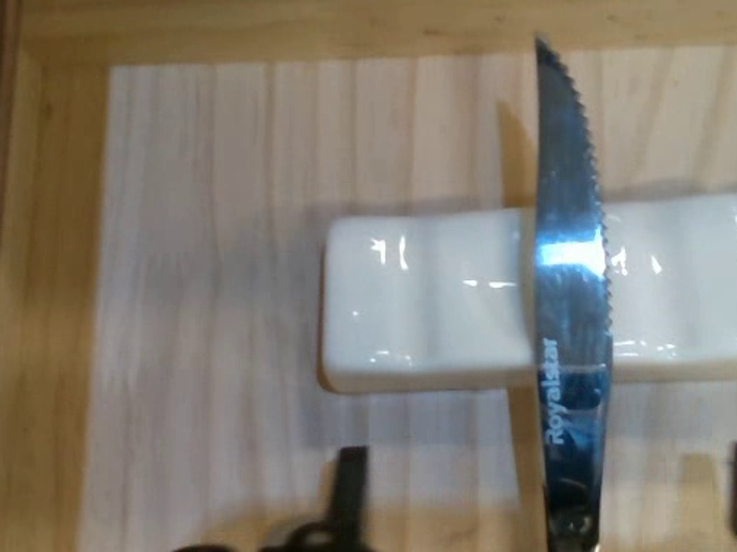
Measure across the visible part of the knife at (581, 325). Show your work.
Physical span ≈ 1.7 cm
Endpoints: (536, 327), (610, 324)
Span in pixels = sqrt((610 - 536)^2 + (327 - 324)^2) = 74 px
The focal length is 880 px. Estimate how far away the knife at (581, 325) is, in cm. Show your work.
Distance from the camera = focal length * physical span / span in pixels = 880 * 1.7 / 74 = 20.2 cm
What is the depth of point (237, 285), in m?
0.240
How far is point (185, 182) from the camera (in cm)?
24.7
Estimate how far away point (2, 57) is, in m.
0.146
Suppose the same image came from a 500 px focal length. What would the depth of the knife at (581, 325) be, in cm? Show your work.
Distance from the camera = focal length * physical span / span in pixels = 500 * 1.7 / 74 = 11.5 cm
